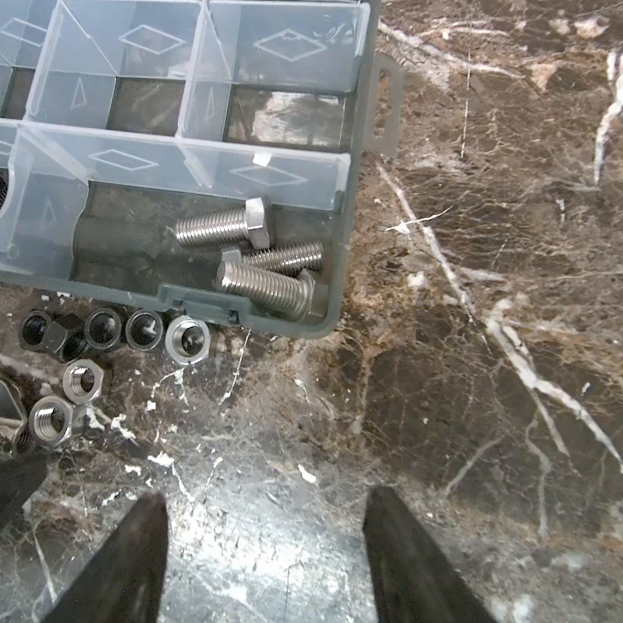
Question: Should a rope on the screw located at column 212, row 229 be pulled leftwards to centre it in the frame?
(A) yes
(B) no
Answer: (B)

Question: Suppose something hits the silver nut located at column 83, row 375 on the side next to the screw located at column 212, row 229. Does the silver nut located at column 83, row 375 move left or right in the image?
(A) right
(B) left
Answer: (B)

